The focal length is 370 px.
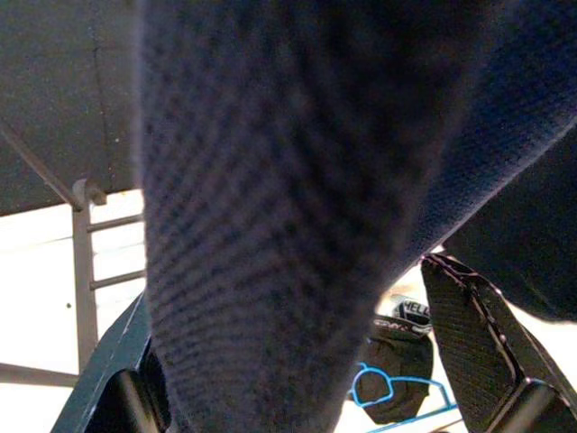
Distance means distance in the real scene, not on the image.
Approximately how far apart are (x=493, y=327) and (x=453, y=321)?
0.62 inches

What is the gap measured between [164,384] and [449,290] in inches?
2.68

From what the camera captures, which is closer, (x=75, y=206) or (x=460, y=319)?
(x=460, y=319)

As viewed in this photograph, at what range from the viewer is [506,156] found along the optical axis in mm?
69

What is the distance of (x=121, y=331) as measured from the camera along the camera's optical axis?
7.2 cm

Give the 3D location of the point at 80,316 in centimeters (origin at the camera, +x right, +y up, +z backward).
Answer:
(-35.8, -17.1, -61.9)

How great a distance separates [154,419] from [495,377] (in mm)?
68

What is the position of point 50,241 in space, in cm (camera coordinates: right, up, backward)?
(-51.2, -5.5, -77.7)

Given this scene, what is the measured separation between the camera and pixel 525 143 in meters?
0.068

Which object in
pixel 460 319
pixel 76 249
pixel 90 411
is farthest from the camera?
pixel 76 249

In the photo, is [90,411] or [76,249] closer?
[90,411]

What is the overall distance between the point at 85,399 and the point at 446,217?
0.244 feet

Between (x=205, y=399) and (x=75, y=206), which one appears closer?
(x=205, y=399)

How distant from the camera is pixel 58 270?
29.72 inches

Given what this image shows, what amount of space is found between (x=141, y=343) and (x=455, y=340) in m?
0.073

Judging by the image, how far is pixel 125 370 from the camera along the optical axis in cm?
6.7

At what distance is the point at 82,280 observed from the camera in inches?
25.42

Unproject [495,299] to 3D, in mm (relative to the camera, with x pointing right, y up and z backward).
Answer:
(45, -19, -81)

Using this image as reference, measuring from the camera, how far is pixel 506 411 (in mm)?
70

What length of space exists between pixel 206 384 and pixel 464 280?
6.1 centimetres

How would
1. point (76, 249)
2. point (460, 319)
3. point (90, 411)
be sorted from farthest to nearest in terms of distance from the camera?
point (76, 249) → point (460, 319) → point (90, 411)

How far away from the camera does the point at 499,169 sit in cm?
7.1

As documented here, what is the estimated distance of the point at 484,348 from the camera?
78 mm
